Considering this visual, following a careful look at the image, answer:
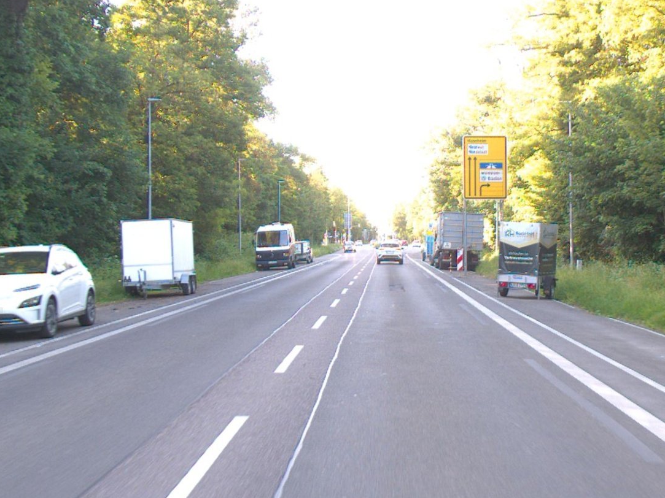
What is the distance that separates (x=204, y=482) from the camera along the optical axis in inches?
254

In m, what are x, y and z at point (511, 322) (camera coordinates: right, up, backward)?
(3.60, -1.42, -19.71)

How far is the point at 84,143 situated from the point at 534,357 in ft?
123

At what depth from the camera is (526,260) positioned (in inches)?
1118

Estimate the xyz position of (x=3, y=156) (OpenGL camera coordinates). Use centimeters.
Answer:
(-977, 263, -3037)

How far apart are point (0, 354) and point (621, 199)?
3040cm

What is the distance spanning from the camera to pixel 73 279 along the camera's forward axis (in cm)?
1901

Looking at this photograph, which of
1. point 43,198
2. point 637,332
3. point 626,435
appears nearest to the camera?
point 626,435

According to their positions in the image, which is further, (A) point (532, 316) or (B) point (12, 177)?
(B) point (12, 177)

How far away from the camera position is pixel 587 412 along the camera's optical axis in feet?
30.2

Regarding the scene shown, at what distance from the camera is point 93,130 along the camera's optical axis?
1740 inches

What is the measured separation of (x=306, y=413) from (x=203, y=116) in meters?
56.5

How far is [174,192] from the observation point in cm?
5697

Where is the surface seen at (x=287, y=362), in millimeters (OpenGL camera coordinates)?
(-575, -1397, -12897)

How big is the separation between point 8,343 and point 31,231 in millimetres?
24795

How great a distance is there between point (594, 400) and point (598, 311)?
14.6 metres

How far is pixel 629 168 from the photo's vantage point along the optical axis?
1583 inches

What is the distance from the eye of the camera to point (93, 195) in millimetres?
43900

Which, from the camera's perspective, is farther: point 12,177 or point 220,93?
point 220,93

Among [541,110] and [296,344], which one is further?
[541,110]

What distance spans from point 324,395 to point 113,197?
130 ft

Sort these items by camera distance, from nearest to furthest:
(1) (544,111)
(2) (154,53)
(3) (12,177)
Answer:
(3) (12,177) < (1) (544,111) < (2) (154,53)

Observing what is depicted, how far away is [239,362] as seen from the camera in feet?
43.3
